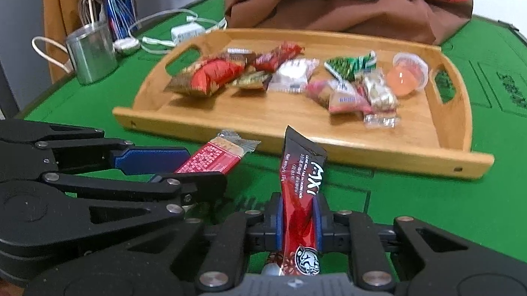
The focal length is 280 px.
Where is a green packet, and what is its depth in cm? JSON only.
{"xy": [344, 67], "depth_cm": 32.2}
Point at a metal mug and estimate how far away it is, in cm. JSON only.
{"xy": [90, 47], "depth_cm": 36.5}
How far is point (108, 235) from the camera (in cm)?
7.3
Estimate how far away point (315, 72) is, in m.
0.349
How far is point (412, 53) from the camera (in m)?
0.393
